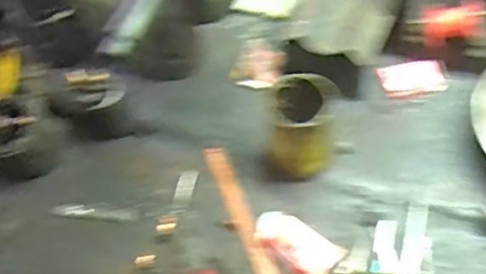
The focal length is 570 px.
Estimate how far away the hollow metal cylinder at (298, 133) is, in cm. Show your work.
Opposite edges: (306, 73), (295, 180)
Real span: about 12.7 cm
Apparent span = sqrt((306 - 295)^2 + (180 - 73)^2) = 108 px
Distance from the camera = focal length * real span / apparent span = 570 * 12.7 / 108 = 67.0 cm
